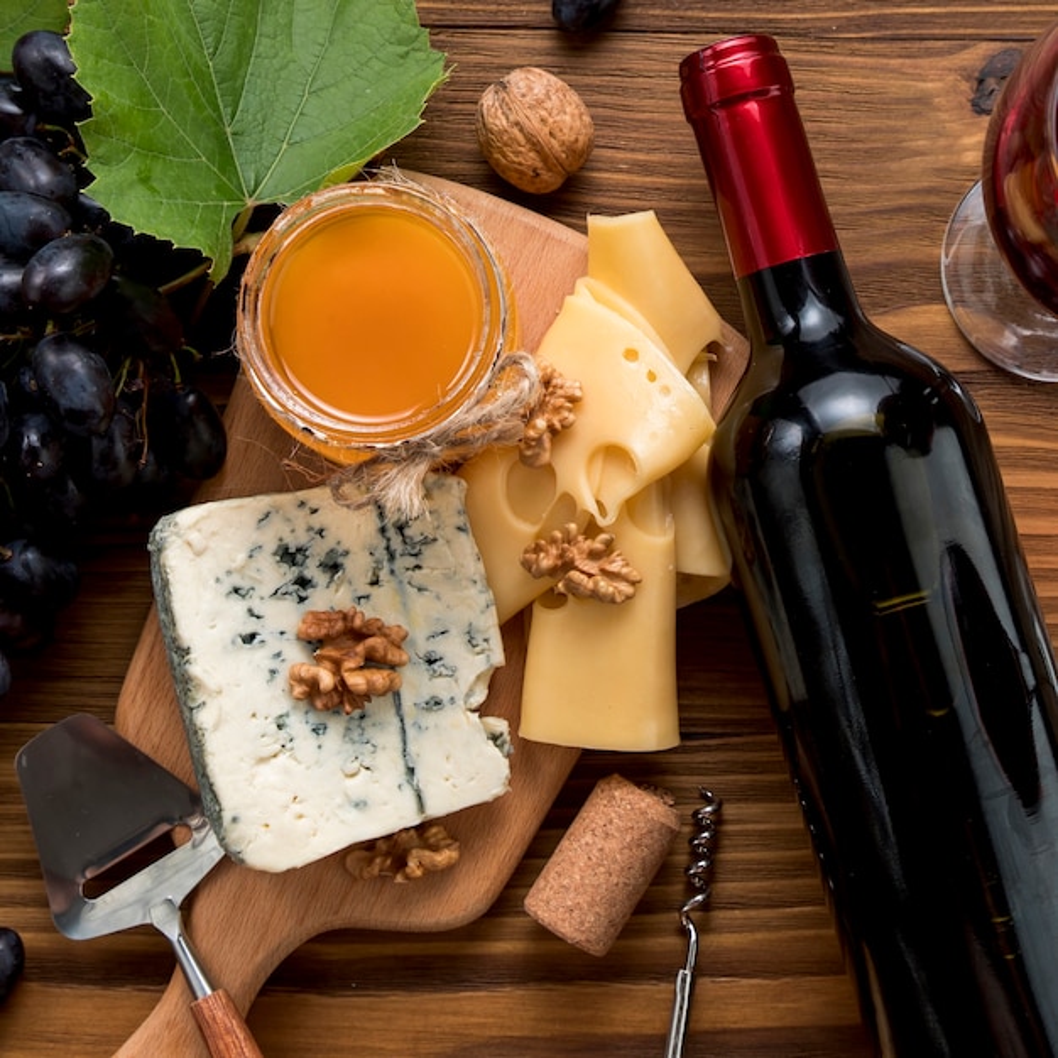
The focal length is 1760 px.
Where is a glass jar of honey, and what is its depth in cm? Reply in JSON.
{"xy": [372, 318], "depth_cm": 44.9}
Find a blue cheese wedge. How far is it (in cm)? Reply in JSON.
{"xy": [256, 644], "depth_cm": 46.0}
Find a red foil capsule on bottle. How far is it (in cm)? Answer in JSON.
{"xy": [761, 149], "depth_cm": 41.0}
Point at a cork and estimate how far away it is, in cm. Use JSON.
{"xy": [604, 864], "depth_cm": 47.3}
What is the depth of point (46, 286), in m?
0.42
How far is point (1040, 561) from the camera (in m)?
0.49
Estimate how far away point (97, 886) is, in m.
0.49
